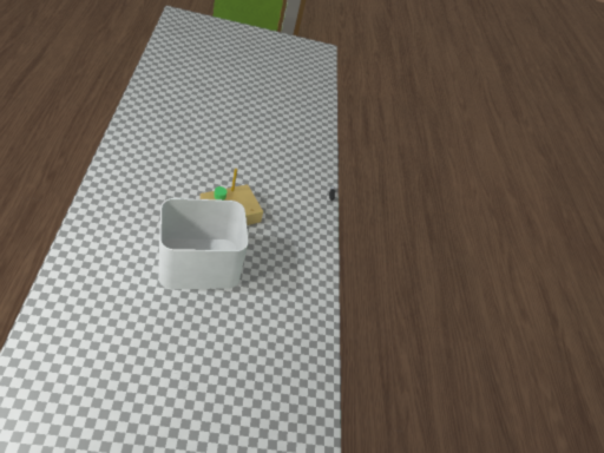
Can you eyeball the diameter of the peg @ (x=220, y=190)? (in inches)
Around 1.1 inches
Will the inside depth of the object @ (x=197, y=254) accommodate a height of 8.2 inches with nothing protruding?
No
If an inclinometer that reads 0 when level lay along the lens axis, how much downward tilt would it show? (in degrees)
Around 47 degrees
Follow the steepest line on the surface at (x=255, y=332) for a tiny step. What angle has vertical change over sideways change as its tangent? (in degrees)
Around 0 degrees
